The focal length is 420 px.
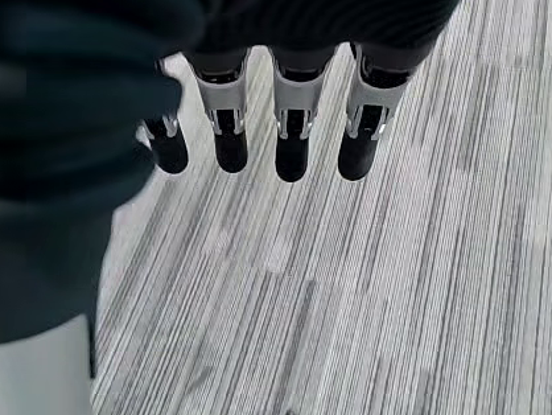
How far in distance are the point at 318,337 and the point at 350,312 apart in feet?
0.19

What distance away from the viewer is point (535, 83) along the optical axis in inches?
28.65

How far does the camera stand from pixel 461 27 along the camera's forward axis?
2.621 feet

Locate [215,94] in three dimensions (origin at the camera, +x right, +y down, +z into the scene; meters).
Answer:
(-0.021, -0.039, 0.153)

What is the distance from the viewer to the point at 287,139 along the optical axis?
0.19 meters

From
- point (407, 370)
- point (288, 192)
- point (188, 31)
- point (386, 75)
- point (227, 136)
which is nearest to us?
point (188, 31)

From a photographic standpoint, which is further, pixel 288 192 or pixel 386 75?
pixel 288 192

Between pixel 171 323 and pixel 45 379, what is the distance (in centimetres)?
55.4

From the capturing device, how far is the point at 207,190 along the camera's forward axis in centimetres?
69.1

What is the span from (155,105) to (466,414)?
1.917 ft

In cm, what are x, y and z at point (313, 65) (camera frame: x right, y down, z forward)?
(1.2, -4.5, 14.3)

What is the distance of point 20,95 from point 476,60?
0.83 m

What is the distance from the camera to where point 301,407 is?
1.714ft

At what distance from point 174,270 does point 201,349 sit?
0.13 m

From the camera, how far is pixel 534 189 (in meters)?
0.65

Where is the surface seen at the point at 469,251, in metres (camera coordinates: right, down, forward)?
(0.279, 0.065, 0.609)

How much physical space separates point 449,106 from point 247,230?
15.36 inches

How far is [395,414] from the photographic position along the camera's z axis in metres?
0.51

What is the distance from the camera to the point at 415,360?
0.54 metres

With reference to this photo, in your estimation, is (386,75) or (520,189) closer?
(386,75)

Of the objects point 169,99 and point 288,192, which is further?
point 288,192

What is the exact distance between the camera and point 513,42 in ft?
2.53

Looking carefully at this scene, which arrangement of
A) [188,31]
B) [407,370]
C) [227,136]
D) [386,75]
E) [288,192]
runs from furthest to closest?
[288,192]
[407,370]
[227,136]
[386,75]
[188,31]
